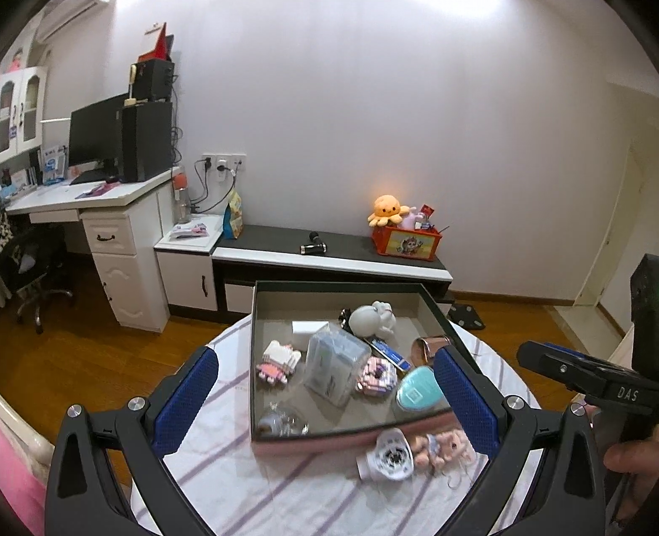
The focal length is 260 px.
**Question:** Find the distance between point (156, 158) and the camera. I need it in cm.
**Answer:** 95.2 centimeters.

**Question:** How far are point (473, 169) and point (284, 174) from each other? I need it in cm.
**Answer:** 111.1 centimeters.

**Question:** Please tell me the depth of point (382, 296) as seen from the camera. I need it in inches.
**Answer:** 16.8 inches.

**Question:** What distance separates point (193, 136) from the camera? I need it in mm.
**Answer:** 1113 millimeters.

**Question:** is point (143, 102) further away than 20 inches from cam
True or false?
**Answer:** True.

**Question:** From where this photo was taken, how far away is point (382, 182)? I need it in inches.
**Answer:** 52.8 inches.

